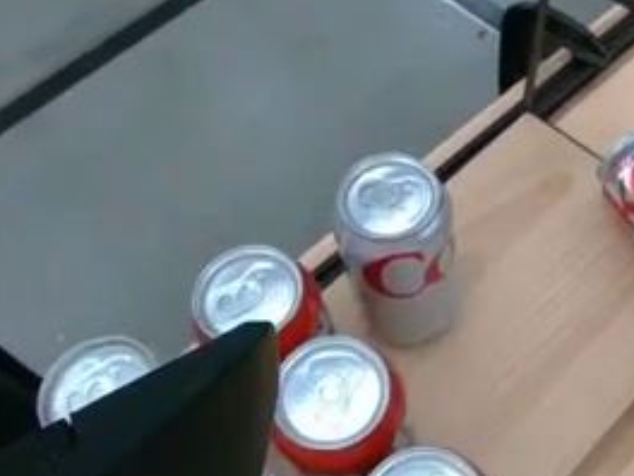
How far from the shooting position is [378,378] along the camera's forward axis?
36.7 centimetres

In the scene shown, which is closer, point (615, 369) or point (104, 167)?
point (615, 369)

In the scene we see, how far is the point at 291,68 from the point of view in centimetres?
185.0

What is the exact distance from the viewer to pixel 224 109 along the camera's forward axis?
1.825 meters

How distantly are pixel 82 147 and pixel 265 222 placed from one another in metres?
0.489

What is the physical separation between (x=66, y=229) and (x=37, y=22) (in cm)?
66.6

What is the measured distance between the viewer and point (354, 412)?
1.180 ft

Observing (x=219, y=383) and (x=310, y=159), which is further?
(x=310, y=159)

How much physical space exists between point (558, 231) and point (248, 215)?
3.854ft

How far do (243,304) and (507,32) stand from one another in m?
0.399

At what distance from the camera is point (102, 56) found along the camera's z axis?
1.992 meters

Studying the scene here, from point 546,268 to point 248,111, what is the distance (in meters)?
1.367

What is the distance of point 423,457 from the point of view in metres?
0.343

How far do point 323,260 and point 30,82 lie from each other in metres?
1.616

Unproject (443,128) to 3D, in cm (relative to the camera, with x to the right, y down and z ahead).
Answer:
(27.7, -23.8, 167.4)

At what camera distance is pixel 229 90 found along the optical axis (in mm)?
1850

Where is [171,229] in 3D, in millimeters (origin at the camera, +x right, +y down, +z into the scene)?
(-288, -18, 1676)

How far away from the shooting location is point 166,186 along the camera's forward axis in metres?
1.737

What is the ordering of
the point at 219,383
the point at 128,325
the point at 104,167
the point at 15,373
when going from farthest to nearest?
the point at 104,167, the point at 128,325, the point at 15,373, the point at 219,383

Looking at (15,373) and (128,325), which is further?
(128,325)

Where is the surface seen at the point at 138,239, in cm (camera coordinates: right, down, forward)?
(-35.5, 0.1, 167.8)

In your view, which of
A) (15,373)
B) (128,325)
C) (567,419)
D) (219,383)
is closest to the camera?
(219,383)

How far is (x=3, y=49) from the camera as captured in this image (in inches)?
81.18
